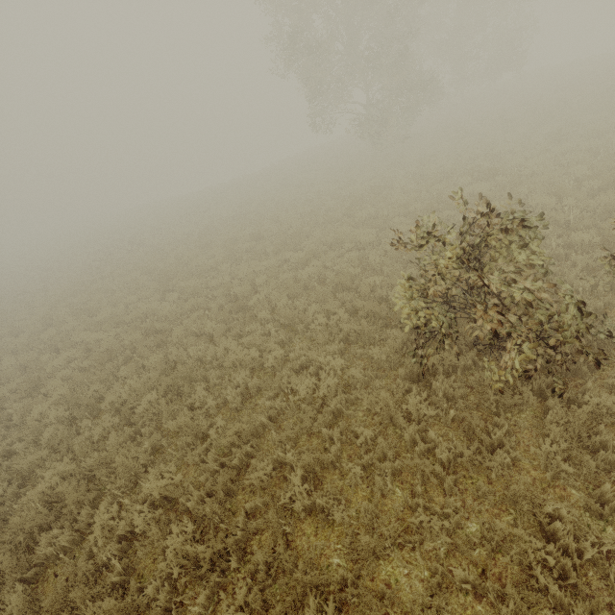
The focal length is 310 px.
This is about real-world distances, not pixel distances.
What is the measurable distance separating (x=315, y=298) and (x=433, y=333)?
3498 millimetres

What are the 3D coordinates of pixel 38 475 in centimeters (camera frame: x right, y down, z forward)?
(-560, 349, 641)

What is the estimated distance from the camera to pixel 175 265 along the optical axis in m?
15.8

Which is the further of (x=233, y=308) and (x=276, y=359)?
(x=233, y=308)

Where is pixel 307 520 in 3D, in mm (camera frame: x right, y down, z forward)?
(-7, 3109, 4492)

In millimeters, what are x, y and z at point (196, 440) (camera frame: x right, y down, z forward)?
(-2242, 2688, 6211)

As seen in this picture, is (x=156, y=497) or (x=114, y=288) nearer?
(x=156, y=497)

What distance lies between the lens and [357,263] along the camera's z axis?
387 inches

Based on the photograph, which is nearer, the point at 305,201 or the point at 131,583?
the point at 131,583

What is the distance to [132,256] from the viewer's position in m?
20.1

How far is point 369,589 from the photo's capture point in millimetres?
3629

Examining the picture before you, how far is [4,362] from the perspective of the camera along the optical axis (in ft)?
39.0

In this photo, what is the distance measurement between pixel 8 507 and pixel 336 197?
54.4 feet

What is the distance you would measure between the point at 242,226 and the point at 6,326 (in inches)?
537

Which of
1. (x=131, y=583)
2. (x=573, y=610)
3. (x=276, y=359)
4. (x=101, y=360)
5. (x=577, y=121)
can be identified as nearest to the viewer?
(x=573, y=610)

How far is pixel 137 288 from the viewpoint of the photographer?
14633 millimetres

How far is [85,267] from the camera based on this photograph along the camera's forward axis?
22.2 metres

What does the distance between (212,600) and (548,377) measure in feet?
19.3

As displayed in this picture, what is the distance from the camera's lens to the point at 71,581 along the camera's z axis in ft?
14.0

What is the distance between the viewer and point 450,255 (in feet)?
13.8

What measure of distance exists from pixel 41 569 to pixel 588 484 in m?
8.20

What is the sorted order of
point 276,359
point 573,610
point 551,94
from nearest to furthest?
point 573,610 → point 276,359 → point 551,94
